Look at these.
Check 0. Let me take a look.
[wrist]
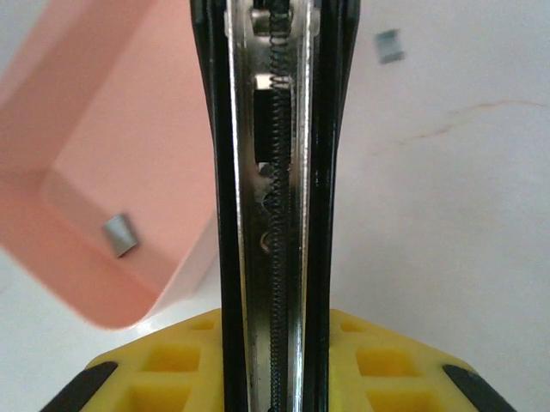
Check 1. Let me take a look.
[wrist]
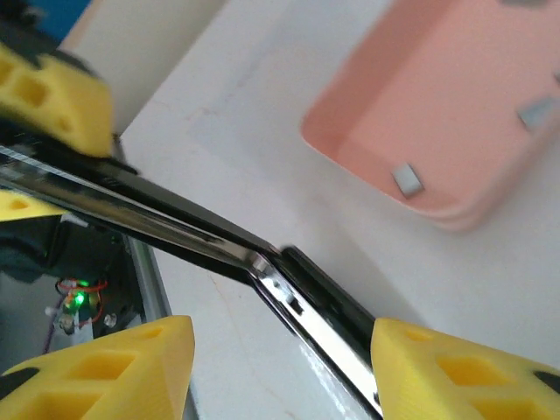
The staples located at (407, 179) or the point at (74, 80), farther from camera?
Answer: My answer is the staples located at (407, 179).
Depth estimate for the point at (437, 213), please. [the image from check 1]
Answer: I'd estimate 19.4 cm.
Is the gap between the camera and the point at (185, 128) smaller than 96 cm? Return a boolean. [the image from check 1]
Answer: true
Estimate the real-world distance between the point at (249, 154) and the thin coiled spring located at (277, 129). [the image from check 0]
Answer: About 0.7 cm.
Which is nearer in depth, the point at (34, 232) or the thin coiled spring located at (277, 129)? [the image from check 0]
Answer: The thin coiled spring located at (277, 129) is nearer the lens.
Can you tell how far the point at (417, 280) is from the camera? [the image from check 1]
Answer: That's 19.3 cm.
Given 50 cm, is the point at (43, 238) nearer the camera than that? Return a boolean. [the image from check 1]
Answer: true
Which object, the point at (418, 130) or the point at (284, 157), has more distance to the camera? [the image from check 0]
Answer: The point at (418, 130) sits farther back.
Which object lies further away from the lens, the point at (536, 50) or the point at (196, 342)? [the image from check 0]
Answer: The more distant is the point at (536, 50).
